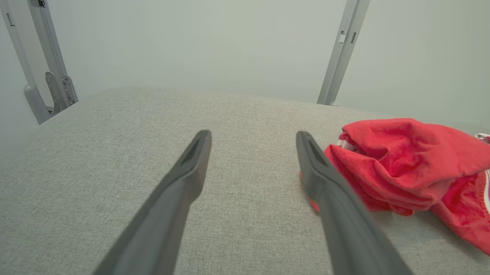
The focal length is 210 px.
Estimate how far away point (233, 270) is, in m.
0.177
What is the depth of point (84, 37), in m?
0.707
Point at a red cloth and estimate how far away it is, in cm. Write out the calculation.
Pixel: (412, 164)
Opposite edges: (407, 215), (441, 125)
Size in the image = sqrt((441 - 407)^2 + (215 - 125)^2) = 96 px
True size ≈ 9.5 cm
Distance from the camera = focal length * true size / size in the image = 210 * 9.5 / 96 = 20.8 cm
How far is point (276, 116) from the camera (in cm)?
39.4
